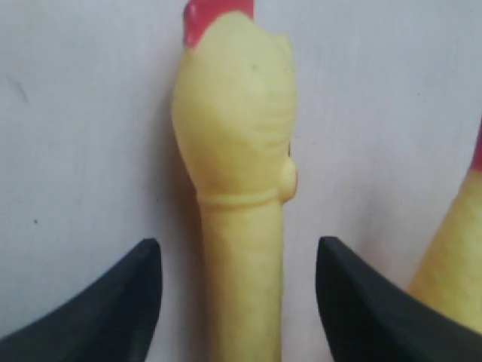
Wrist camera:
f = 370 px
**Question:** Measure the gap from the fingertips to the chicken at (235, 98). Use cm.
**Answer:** 5.8 cm.

